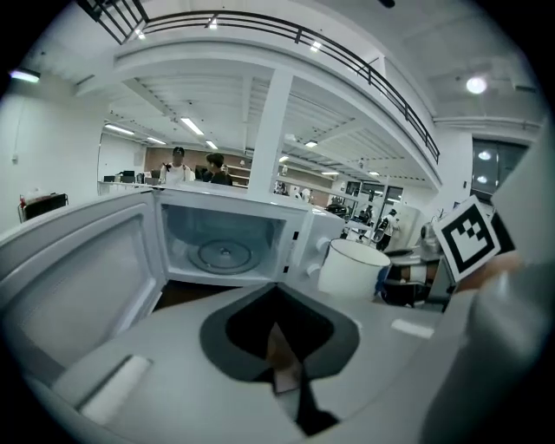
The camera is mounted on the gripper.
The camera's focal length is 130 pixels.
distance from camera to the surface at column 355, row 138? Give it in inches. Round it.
Looks like 95 in.
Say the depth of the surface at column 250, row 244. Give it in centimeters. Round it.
It's 50 cm away.
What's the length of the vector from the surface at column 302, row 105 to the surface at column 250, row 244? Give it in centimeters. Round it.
approx 253 cm
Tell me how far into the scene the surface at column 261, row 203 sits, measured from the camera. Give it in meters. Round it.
Roughly 0.26 m.
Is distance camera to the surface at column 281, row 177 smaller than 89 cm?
nope
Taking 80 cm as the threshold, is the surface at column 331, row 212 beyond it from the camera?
yep
